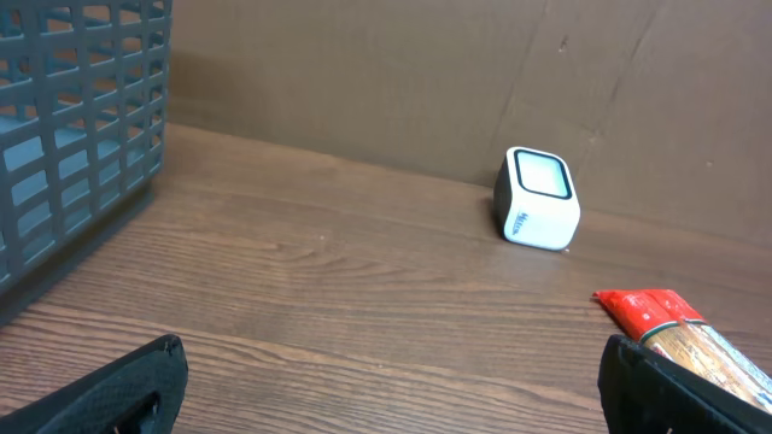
Query: Homework: in the wrist camera image, how far above or below the gripper axis is the basket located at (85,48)?
Result: 2.4 in up.
Query: can u tell if the basket is left or right of gripper
Result: Left.
Query: What's the horizontal offset of the pasta package from the tool tip in this view?
Result: 10.0 in right.
Query: If we only count the gripper's forward direction, how far is the basket from the fingertips?
Result: Roughly 7.8 in.
Query: what is distance of the pasta package to the camera
Result: Roughly 14.4 in.
